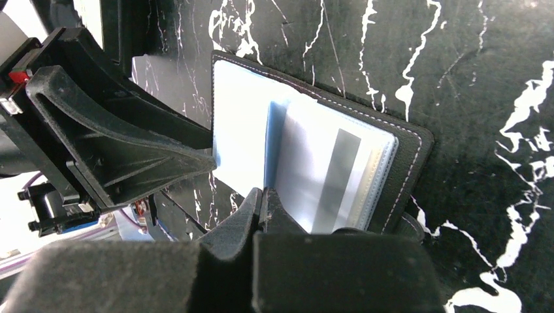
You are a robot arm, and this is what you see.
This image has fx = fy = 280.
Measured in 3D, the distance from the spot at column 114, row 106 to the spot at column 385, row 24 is 18cm.
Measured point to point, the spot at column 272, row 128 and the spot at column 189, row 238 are 26cm apart.
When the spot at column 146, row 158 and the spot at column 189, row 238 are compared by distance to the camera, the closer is the spot at column 146, row 158.
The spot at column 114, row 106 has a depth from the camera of 20cm.
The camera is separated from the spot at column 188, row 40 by 24cm.
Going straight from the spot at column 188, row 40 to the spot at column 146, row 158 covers 11cm.
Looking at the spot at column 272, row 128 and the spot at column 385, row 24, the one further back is the spot at column 272, row 128.
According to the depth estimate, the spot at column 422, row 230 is 13cm from the camera.
